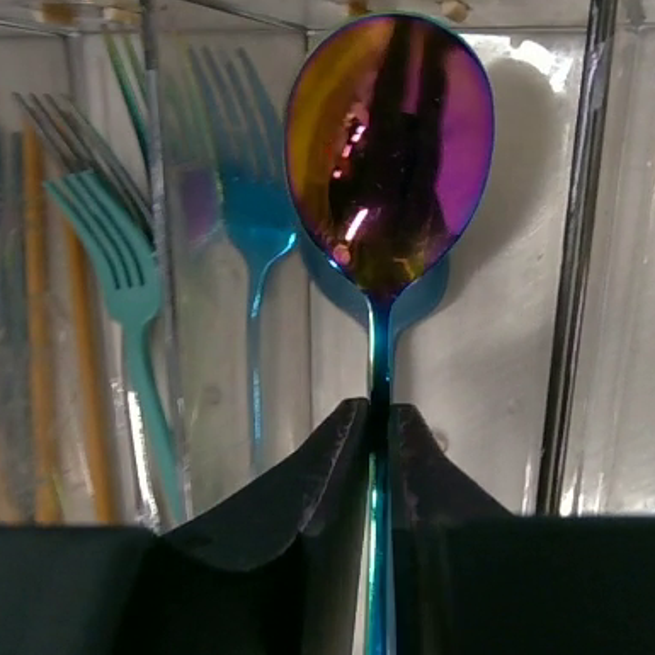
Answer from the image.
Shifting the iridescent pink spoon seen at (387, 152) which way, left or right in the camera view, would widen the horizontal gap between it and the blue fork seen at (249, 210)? right
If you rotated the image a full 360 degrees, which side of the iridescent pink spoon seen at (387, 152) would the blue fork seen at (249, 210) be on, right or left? left
